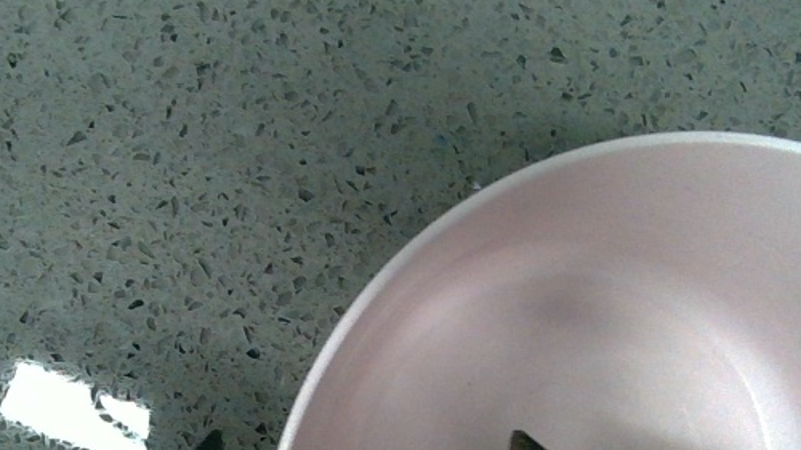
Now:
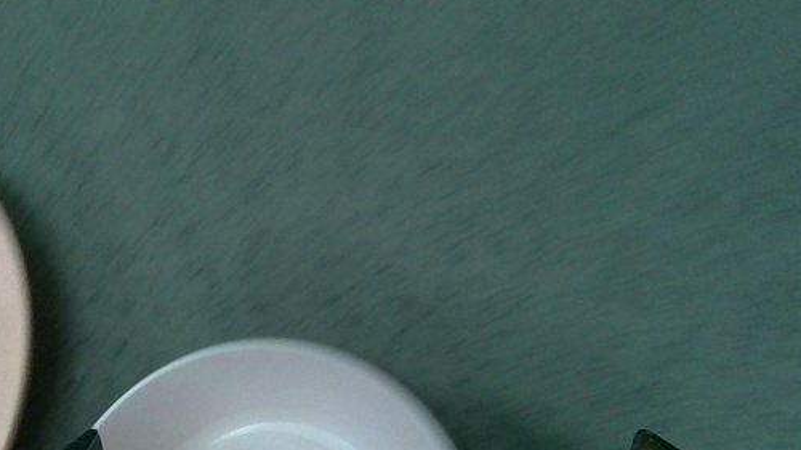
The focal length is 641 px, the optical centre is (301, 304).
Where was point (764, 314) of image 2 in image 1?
out of view
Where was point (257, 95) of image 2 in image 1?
out of view
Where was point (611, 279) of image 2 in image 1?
out of view
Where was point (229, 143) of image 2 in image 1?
out of view
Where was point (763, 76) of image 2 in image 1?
out of view
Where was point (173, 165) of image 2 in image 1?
out of view
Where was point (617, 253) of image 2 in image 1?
out of view
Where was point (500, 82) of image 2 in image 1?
out of view
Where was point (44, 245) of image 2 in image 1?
out of view
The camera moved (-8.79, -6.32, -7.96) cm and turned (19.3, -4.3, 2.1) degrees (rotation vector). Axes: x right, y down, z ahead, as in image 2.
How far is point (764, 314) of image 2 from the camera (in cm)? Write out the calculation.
In image 1: out of view, so can't triangulate
Estimated depth ≈ 23.4 cm
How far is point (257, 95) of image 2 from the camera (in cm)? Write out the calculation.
In image 1: out of view, so can't triangulate
Estimated depth ≈ 28.0 cm
